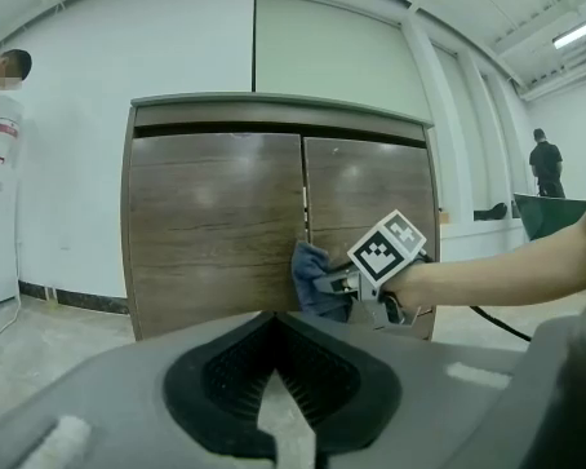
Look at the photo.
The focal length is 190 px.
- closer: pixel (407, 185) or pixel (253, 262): Pixel (253, 262).
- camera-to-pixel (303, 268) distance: 36.8 cm.
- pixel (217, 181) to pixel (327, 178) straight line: 22.3 cm.
